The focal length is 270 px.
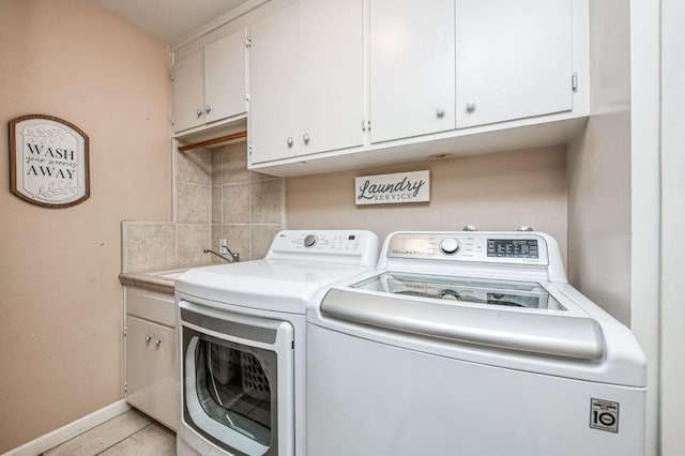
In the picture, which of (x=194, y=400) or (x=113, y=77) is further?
(x=113, y=77)

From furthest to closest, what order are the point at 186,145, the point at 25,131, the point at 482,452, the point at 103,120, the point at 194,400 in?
the point at 186,145, the point at 103,120, the point at 25,131, the point at 194,400, the point at 482,452

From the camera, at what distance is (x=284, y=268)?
4.07 ft

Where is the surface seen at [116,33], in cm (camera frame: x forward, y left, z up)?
(171, 142, 122)

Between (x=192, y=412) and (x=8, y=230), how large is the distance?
1272mm

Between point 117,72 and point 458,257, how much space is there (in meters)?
2.28

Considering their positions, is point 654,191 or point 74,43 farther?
point 74,43

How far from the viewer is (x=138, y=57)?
181 cm

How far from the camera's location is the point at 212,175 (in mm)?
2264

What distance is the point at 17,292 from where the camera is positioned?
135 cm

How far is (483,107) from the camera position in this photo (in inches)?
39.5

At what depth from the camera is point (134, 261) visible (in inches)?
69.5

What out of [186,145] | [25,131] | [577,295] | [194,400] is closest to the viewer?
[577,295]

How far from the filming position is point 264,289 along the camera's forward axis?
87 cm

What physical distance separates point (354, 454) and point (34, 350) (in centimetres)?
176

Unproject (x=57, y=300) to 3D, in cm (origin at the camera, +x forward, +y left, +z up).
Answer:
(147, 155, -39)

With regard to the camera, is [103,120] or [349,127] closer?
[349,127]

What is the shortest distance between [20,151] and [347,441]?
1976 millimetres

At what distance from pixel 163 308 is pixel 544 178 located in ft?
6.57

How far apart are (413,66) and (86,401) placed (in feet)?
8.03

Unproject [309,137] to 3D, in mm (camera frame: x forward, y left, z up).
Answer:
(1368, 164, 455)

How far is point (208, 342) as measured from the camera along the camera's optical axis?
44.0 inches

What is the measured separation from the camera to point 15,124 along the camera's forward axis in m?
1.34
